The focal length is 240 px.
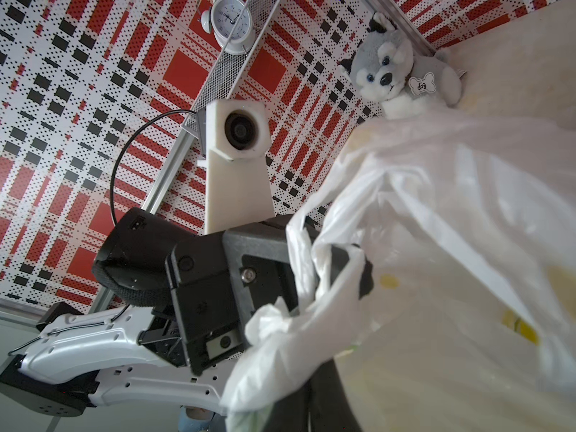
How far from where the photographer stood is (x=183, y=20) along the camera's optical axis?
52.9 cm

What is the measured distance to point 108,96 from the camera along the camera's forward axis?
21.27 inches

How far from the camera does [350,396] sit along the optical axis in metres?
0.178

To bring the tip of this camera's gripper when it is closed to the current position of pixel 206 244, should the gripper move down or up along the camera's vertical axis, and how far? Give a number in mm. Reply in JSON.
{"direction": "up", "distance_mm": 35}

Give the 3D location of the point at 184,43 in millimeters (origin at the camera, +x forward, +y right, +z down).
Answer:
(540, -223, -350)

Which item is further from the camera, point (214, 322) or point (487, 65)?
point (487, 65)

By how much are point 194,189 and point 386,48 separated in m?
0.504

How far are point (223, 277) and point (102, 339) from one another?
23.5cm

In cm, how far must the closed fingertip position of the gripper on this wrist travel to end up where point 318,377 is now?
2.7

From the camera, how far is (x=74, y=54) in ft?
1.679

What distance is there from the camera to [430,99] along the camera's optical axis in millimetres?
436

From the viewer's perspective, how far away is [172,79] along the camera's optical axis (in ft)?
1.818

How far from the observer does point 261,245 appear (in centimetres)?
12.0

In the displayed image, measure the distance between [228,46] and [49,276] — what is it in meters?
0.635

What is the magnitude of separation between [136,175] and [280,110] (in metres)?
0.371

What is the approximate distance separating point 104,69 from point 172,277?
0.590 m

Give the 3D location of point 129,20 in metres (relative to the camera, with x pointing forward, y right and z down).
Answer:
(0.513, -0.321, -0.371)

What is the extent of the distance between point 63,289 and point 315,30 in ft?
2.776

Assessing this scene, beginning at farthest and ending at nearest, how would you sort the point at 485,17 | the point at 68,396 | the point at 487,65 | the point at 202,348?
the point at 485,17
the point at 487,65
the point at 68,396
the point at 202,348

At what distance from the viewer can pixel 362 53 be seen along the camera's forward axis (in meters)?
0.429

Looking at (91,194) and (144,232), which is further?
(91,194)

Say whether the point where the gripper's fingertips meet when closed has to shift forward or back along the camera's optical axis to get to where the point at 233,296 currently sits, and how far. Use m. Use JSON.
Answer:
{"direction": "forward", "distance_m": 0.049}

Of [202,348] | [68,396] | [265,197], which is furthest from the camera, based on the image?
[68,396]

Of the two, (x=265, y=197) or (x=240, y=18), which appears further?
(x=240, y=18)

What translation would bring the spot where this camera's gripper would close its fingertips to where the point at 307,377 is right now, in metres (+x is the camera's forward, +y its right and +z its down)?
(-0.026, -0.002, -0.006)

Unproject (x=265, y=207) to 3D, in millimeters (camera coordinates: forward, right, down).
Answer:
(173, -15, -6)

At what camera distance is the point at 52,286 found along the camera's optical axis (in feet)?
2.027
